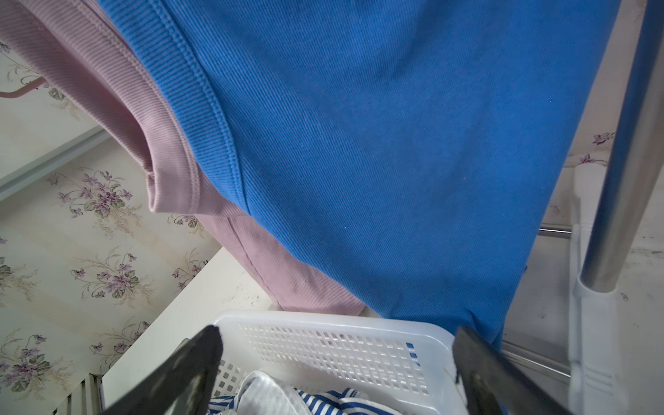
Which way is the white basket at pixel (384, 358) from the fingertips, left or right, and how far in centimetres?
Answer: 5.0 cm right or so.
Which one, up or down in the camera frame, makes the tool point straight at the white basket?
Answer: It has to go down to point at the white basket.
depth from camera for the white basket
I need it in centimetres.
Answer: It's 23.9 cm away.
